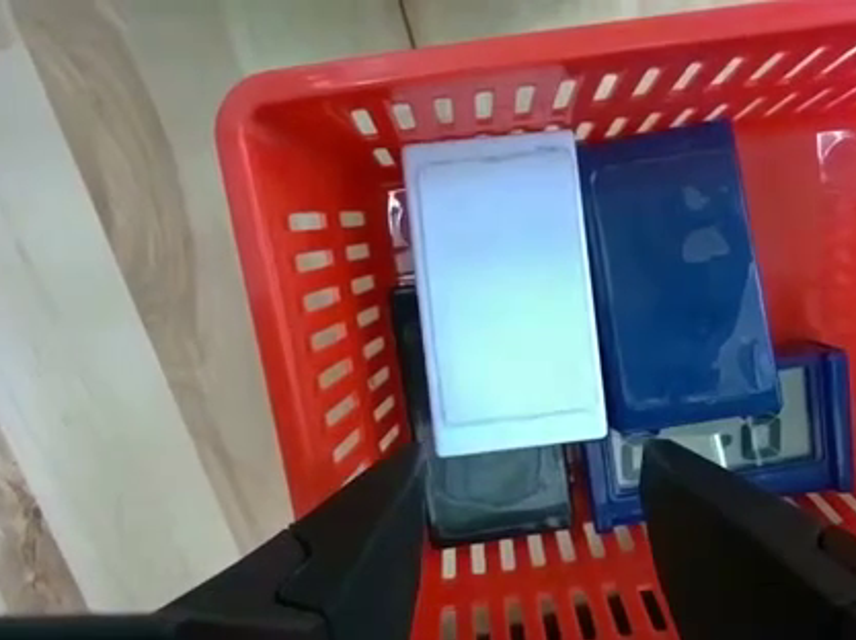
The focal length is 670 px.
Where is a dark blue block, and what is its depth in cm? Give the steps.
Position in the image: (678, 288)
Edge pixels: (653, 135), (696, 421)
Span in pixels = sqrt((696 - 653)**2 + (421 - 135)**2) = 289 px
True span ~ 5.9 cm
Depth = focal length * true span / span in pixels = 670 * 5.9 / 289 = 13.7 cm
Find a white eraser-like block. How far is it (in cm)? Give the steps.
Position in the image: (503, 290)
Edge pixels: (487, 138), (522, 446)
Span in pixels = sqrt((522 - 487)**2 + (446 - 138)**2) = 310 px
True span ~ 6.1 cm
Depth = focal length * true span / span in pixels = 670 * 6.1 / 310 = 13.2 cm
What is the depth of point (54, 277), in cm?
16.1
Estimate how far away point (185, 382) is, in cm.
16.7
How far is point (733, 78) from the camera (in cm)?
11.8
